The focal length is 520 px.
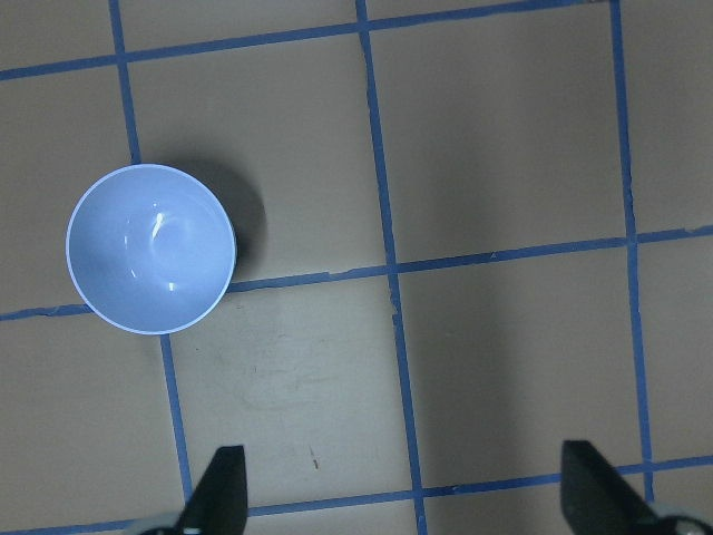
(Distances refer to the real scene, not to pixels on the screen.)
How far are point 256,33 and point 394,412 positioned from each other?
406 millimetres

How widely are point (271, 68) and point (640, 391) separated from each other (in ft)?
1.635

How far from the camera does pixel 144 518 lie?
0.551 m

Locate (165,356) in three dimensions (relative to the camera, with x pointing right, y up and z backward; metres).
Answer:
(-0.201, -0.090, -0.535)

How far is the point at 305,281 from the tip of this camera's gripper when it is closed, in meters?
0.376

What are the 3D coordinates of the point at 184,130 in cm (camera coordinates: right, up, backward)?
(-17.5, 13.8, -51.6)

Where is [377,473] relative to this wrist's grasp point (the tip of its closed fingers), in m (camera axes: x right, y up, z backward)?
(0.006, -0.157, -0.383)

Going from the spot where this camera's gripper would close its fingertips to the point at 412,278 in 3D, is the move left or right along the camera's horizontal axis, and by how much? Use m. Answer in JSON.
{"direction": "right", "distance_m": 0.042}

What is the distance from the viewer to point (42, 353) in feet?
1.758

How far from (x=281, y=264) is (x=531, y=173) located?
268 millimetres

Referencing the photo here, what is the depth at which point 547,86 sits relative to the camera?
508 mm

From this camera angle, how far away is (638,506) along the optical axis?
111mm

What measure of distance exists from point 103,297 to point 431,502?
0.387m

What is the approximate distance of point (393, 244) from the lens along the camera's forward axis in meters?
0.523

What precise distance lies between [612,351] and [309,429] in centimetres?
32.3

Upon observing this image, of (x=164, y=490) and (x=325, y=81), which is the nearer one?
(x=325, y=81)

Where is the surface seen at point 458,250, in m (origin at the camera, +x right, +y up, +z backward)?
(0.100, 0.020, -0.523)

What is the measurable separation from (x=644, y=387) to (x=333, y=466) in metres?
0.333

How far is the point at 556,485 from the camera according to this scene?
54.3cm

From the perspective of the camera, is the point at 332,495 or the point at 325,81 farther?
the point at 332,495

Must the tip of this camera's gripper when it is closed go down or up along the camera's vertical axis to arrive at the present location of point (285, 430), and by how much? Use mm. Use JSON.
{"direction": "down", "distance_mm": 111}

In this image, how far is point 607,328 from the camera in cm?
52.8

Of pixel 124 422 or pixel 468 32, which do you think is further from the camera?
pixel 124 422

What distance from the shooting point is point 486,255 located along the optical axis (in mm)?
523

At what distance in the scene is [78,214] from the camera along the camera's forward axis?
453mm
